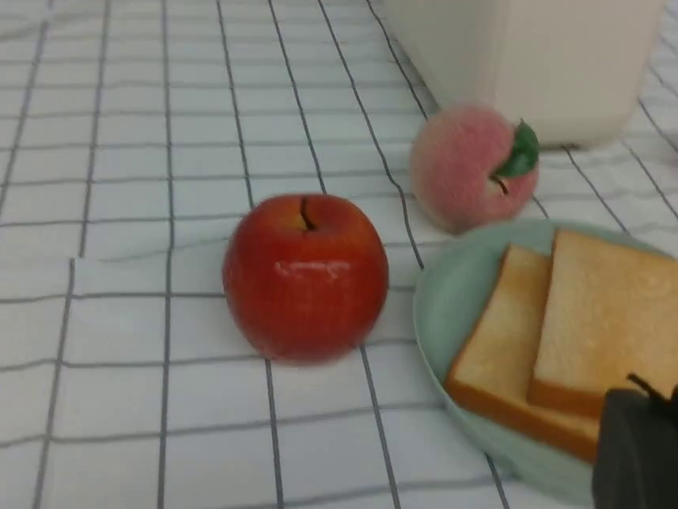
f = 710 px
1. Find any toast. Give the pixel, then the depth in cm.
(649, 328), 35 centimeters
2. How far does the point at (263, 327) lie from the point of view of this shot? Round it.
~32 centimeters
